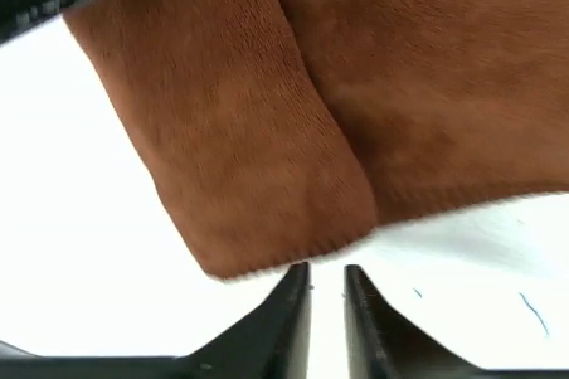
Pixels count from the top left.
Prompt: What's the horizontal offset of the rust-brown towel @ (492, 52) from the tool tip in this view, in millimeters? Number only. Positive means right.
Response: 47

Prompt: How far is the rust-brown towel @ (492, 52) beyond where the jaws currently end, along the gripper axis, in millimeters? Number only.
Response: 42

